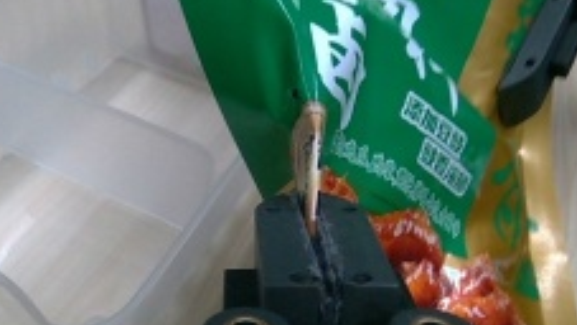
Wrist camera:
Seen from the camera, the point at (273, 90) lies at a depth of 11.9 cm.
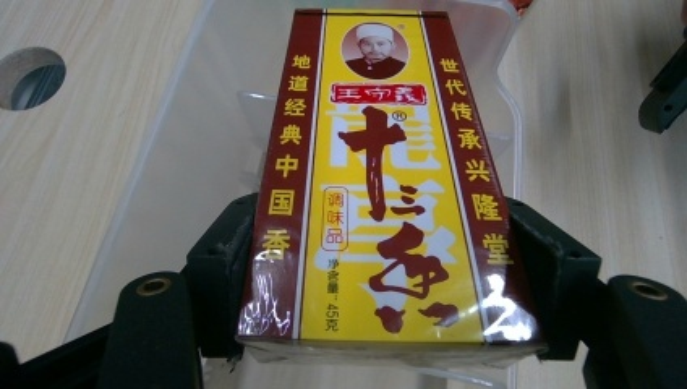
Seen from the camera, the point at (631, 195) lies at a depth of 21.1 cm.
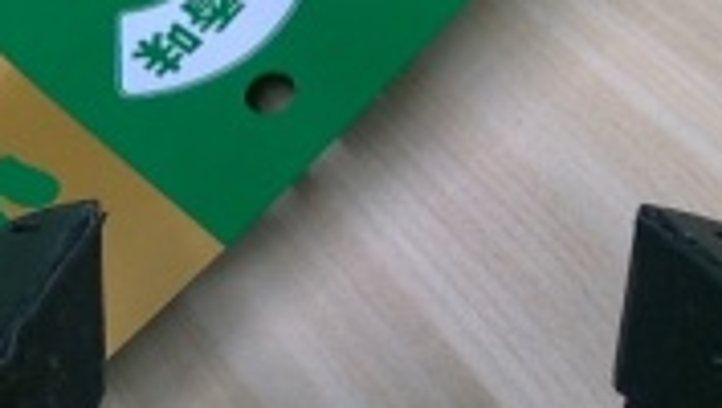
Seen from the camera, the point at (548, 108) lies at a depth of 15.3 cm.
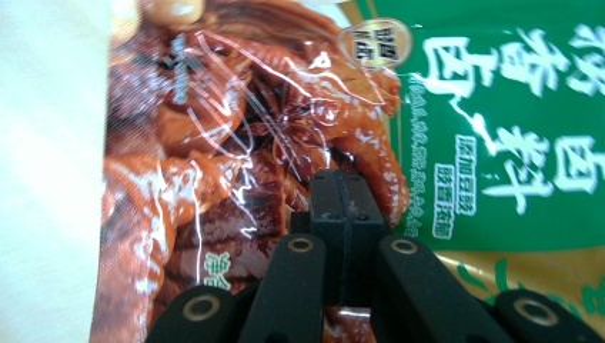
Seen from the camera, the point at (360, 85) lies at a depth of 12.0 cm.
